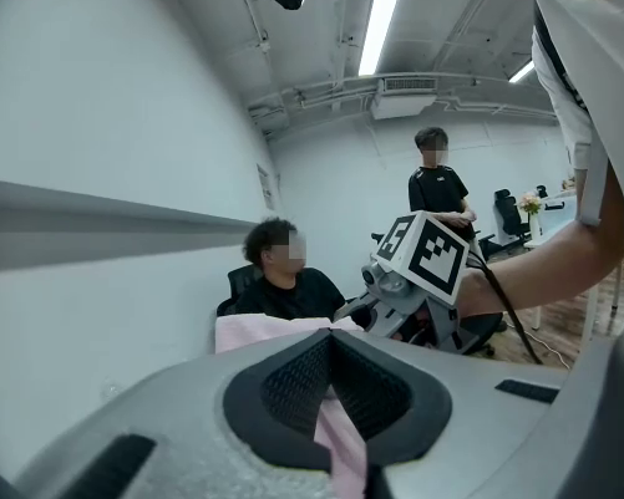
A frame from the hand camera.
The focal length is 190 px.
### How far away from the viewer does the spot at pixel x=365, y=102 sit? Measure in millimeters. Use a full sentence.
The spot at pixel x=365, y=102 lies at roughly 2328 mm from the camera.

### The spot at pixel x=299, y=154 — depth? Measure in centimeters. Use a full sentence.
The distance between the lens and the spot at pixel x=299, y=154 is 269.0 cm.

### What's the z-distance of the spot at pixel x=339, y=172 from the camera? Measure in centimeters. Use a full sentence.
Relative to the camera, the spot at pixel x=339, y=172 sits at a depth of 266.9 cm.

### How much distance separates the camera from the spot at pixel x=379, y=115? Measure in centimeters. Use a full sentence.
Looking through the camera, the spot at pixel x=379, y=115 is about 234.5 cm away.

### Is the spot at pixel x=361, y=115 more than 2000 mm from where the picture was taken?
Yes

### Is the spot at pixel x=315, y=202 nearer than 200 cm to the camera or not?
No

